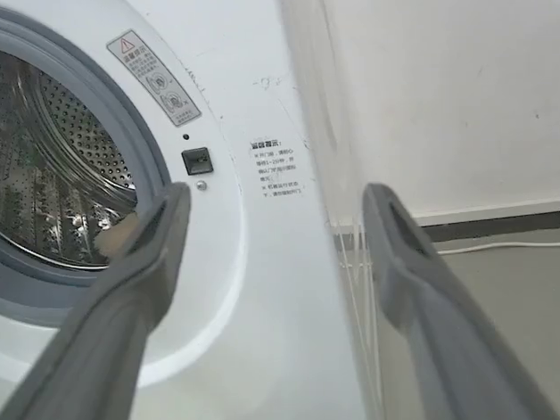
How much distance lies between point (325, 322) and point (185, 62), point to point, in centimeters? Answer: 24.6
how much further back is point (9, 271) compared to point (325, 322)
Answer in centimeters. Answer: 12.8
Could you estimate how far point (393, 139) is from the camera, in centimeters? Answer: 84.7
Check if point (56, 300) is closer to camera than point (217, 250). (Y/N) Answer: N
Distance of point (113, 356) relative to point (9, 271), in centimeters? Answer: 54.6
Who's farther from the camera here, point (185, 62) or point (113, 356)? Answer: point (185, 62)
